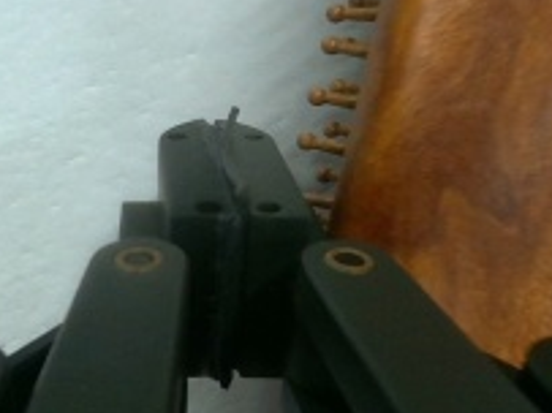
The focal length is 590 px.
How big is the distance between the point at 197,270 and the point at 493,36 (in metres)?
0.06

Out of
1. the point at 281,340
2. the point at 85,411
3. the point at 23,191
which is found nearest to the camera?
the point at 85,411

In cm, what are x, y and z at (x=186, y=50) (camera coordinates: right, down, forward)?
(-1.9, -3.2, 12.2)

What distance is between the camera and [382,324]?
7.1 cm

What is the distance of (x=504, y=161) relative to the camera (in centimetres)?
9.6

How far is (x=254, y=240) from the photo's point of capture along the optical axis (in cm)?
8.6

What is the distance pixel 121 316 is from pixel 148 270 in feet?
0.03

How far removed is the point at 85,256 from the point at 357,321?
6.6 centimetres

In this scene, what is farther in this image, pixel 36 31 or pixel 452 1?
pixel 36 31

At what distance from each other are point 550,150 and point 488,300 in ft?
0.08

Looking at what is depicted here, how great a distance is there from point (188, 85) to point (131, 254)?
0.175 ft

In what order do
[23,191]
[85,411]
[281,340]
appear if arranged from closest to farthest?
1. [85,411]
2. [281,340]
3. [23,191]

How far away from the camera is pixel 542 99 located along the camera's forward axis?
9.6 centimetres

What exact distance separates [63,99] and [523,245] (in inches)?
3.43

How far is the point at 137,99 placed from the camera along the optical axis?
0.12 meters

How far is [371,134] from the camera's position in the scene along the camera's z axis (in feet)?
0.32

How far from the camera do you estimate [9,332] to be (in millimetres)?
112

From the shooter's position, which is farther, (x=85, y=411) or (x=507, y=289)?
(x=507, y=289)

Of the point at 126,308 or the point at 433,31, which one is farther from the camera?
the point at 433,31

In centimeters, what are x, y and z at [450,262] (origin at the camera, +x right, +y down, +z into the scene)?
(2.6, 0.9, 9.6)

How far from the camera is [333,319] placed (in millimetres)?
72

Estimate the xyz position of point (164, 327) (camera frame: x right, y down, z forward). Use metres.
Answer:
(-0.013, 0.014, 0.066)

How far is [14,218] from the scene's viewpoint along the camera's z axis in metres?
0.11
